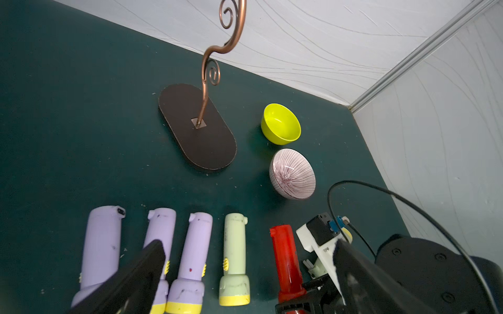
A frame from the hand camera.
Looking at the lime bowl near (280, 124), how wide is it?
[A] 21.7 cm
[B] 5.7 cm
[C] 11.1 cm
[C] 11.1 cm

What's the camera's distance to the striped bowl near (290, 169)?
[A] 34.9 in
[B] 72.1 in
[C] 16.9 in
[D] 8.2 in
[C] 16.9 in

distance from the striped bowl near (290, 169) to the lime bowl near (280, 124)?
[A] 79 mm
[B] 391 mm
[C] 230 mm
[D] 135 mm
[D] 135 mm

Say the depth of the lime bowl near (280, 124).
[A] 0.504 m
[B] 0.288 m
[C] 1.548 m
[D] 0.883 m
[A] 0.504 m

